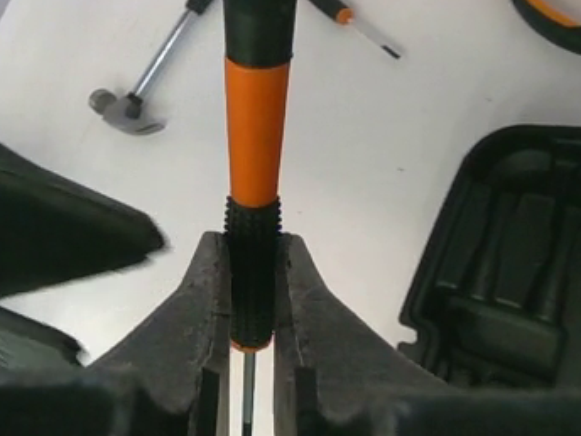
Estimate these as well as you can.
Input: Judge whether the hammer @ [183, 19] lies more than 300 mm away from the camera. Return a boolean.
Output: true
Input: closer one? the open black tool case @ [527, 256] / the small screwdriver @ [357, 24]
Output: The open black tool case, by the look of it.
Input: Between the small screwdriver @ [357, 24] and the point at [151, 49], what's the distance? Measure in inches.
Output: Around 7.3 in.
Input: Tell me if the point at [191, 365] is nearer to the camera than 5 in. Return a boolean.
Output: true
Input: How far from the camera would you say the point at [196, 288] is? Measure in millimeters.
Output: Close to 108 mm.
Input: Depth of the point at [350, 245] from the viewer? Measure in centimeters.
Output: 37.4 cm, roughly.
